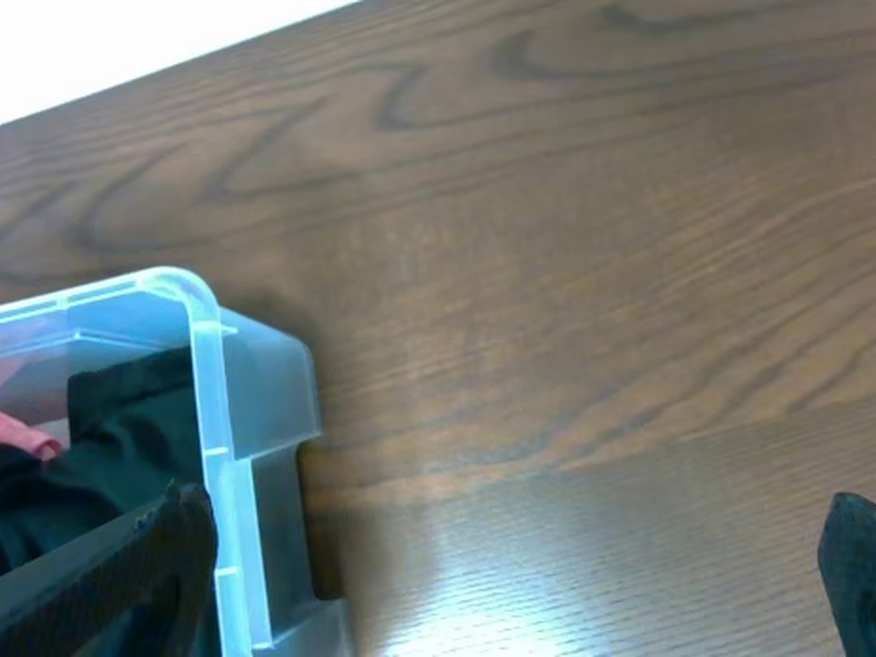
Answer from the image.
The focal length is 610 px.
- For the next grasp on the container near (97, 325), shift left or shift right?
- Left
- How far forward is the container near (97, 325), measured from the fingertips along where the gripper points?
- Around 0.207 meters
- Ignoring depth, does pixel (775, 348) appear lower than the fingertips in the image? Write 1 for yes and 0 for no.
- 0
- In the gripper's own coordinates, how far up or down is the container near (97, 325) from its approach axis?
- 0.063 meters down
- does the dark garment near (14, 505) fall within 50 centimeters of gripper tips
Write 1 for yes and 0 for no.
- 1
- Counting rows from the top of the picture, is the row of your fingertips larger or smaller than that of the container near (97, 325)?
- Larger
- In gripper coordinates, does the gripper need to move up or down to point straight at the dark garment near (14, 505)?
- Down
